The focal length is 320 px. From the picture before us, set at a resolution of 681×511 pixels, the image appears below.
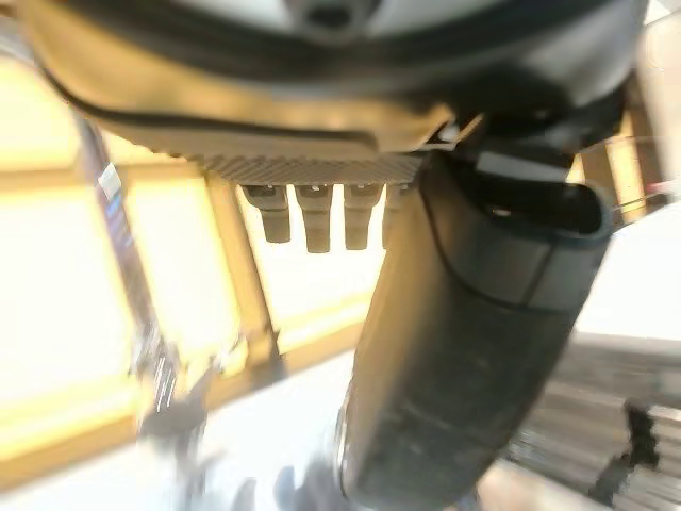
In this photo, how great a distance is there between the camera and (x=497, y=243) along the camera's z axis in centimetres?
5.3

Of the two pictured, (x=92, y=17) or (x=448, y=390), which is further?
(x=448, y=390)

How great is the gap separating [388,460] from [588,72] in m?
0.09

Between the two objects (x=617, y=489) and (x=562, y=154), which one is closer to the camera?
(x=562, y=154)

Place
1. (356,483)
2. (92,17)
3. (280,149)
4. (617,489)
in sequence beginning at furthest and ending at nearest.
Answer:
(617,489)
(356,483)
(280,149)
(92,17)

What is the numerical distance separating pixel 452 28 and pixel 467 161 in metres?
0.02

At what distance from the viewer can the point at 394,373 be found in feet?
0.24

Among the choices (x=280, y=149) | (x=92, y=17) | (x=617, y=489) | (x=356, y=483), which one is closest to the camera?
(x=92, y=17)

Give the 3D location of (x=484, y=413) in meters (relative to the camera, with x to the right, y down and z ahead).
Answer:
(0.028, 0.032, 0.071)

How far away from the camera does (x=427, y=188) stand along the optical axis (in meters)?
0.06

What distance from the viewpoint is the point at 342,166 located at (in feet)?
0.24

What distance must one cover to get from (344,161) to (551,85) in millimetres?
39

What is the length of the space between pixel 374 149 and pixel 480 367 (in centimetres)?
4.8

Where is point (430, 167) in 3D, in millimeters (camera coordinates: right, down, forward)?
(14, -19, 61)

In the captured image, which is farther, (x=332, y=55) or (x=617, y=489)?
(x=617, y=489)

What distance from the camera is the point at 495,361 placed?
0.06 meters

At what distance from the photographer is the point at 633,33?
48mm

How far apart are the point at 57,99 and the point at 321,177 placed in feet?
1.36

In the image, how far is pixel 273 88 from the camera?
51 mm

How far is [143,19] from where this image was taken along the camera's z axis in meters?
0.04

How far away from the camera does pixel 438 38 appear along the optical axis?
4.7cm

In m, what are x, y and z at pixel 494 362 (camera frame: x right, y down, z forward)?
(0.028, 0.019, 0.064)
